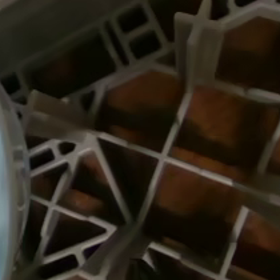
The depth at point <242, 245> is 20.6 cm.
The segment joining point <242, 245> and point <49, 212> has a length of 8.6 cm.
Point <49, 212> sits 19.6 cm from the camera.
The distance between the lens and point <59, 195> is 19.8 cm.
The depth at point <242, 39> is 20.7 cm.
Along the camera's viewing axis, point <41, 56> is 20.8 cm out.
